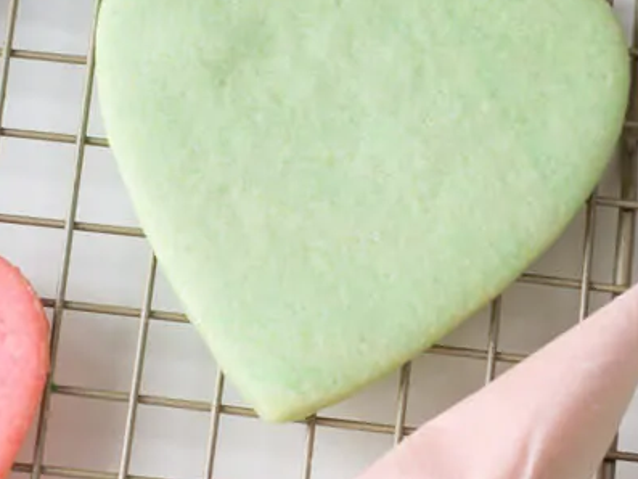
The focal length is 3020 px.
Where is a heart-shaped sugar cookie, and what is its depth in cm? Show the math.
Pixel: (344, 131)
Edge pixels: (102, 95), (603, 166)
Span in pixels = sqrt((603 - 102)**2 + (166 - 95)**2) = 506 px
True span ~ 7.8 cm
Depth = focal length * true span / span in pixels = 3020 * 7.8 / 506 = 46.6 cm
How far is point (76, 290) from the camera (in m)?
0.478
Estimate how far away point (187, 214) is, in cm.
46.2
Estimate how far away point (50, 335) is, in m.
0.469
